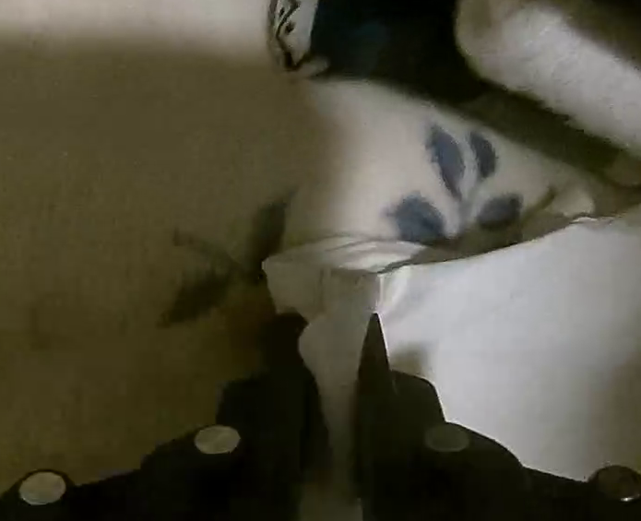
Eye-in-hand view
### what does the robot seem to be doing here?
it looks like it's picking up or moving some fabric, maybe to fold or tidy it.

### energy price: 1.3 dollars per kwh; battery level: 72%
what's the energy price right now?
1.3 dollars per kwh

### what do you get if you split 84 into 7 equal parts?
each part is 12.

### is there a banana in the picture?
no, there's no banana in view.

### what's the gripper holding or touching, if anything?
a piece of white cloth

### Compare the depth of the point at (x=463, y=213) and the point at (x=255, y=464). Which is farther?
the point at (x=463, y=213)

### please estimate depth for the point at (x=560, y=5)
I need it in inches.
about 3.8 in

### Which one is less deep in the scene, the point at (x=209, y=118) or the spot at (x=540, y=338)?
the point at (x=209, y=118)

